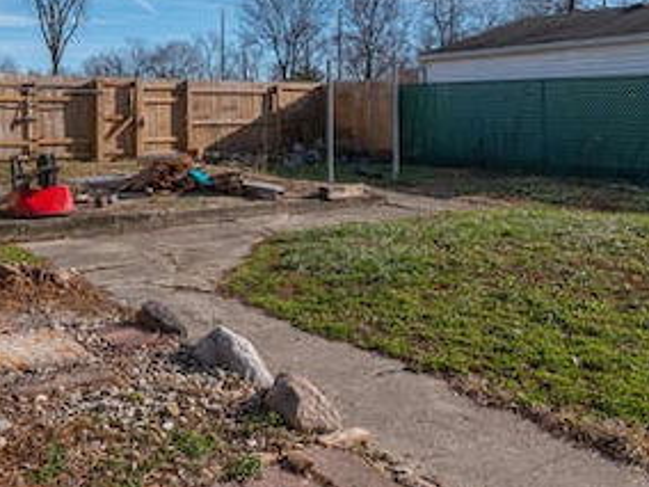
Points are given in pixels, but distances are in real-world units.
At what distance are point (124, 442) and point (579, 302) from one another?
2.95 m

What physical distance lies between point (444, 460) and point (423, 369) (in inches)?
33.0

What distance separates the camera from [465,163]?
14.2m

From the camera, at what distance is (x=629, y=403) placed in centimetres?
303

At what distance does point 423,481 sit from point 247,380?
3.03 feet

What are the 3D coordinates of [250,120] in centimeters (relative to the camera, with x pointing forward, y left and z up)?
(1517, 163, 269)

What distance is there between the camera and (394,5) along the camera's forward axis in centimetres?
3405

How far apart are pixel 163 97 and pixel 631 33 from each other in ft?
29.8

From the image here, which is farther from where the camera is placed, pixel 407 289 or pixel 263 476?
pixel 407 289

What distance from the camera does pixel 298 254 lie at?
5.77 m

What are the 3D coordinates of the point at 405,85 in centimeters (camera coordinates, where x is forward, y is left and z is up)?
(1540, -171, 344)

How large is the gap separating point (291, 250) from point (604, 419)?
344 centimetres

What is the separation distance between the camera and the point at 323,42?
1311 inches

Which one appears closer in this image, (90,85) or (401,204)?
(401,204)

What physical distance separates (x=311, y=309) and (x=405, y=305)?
55 cm

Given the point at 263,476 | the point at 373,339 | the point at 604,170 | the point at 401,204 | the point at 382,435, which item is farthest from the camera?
the point at 604,170

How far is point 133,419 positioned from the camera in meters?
2.62

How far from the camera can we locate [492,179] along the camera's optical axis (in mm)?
12081

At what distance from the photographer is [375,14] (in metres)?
34.0

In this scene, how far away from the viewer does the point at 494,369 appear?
3383mm

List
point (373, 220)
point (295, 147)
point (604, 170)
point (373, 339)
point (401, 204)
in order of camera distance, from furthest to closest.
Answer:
point (295, 147) > point (604, 170) > point (401, 204) > point (373, 220) > point (373, 339)

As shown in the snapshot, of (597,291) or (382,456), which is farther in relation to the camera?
(597,291)

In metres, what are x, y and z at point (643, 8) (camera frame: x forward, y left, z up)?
(16.02, -6.96, 5.25)
